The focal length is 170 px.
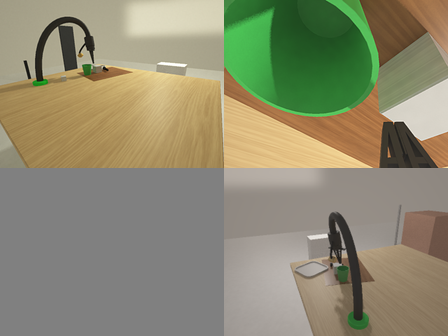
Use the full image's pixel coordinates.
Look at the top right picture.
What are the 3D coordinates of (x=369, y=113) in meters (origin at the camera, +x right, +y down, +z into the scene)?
(0.046, 0.040, 0.229)

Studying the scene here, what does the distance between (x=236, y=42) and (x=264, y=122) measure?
0.22 meters

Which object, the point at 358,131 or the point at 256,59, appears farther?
the point at 358,131

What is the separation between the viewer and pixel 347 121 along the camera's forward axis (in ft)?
0.82

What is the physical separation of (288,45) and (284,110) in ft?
0.17

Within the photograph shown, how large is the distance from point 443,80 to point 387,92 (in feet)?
0.15

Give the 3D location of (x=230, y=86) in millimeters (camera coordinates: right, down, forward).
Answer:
(-139, 3, 229)

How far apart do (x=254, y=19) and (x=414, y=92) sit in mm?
110

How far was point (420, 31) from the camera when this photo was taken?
14.3cm

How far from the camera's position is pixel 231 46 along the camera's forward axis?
0.09 meters

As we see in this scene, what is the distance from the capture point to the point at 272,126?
0.29 meters

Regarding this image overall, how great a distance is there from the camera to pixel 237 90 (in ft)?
0.76

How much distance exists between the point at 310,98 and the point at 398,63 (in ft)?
0.29

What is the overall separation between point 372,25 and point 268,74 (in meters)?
0.09

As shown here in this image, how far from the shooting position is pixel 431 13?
0.13 metres

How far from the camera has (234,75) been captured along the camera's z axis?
0.09 metres

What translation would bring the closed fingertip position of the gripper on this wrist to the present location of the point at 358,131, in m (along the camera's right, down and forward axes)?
(0.000, 0.048, 0.161)

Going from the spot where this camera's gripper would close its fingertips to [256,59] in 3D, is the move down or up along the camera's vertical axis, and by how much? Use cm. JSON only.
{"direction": "up", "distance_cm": 4.1}

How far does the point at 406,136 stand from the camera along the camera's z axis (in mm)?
91

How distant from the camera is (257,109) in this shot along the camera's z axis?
0.26m

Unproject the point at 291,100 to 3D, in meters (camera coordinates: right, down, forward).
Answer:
(-0.029, 0.011, 0.111)
